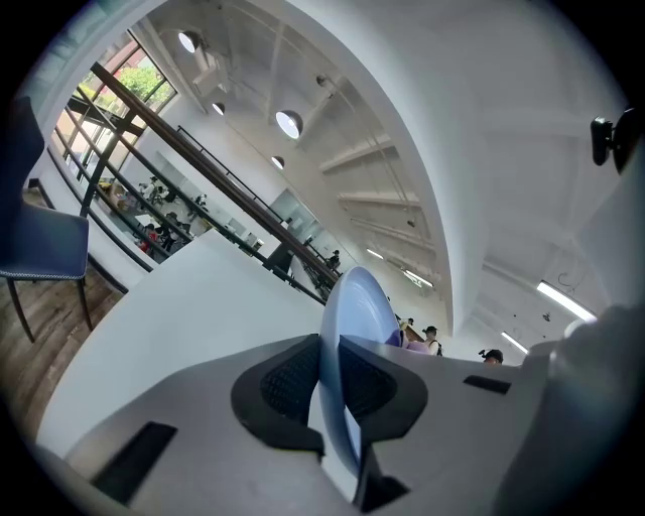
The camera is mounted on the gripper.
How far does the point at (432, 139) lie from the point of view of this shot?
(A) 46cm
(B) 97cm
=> (B) 97cm
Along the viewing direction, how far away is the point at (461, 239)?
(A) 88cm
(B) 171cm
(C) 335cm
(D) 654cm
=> (B) 171cm
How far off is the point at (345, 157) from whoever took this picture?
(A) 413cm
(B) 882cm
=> (A) 413cm
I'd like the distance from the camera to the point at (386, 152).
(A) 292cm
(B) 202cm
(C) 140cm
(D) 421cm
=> (A) 292cm
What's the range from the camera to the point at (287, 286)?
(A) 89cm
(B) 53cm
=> (A) 89cm
